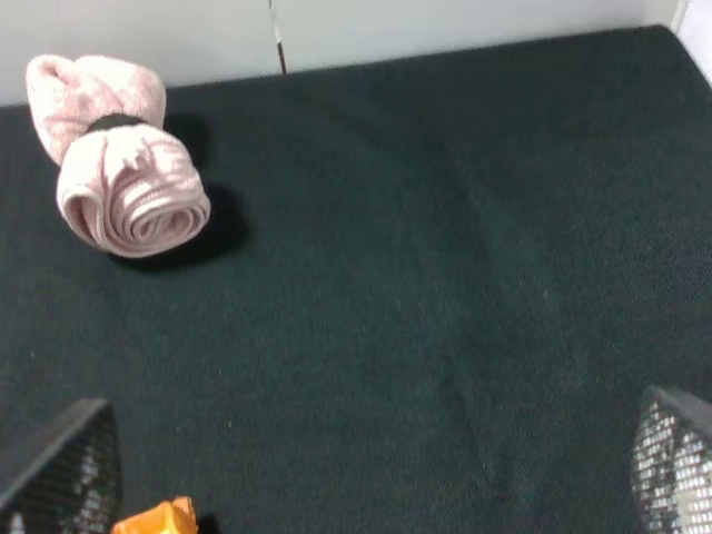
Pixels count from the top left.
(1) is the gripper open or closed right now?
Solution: the gripper is open.
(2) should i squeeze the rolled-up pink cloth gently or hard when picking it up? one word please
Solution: gently
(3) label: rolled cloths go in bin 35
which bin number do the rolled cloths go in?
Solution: bin 35
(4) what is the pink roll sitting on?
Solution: it's sitting on a dark fabric surface.
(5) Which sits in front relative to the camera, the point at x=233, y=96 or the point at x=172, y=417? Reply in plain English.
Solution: Of the point at x=233, y=96 and the point at x=172, y=417, the camera is closer to the point at x=172, y=417.
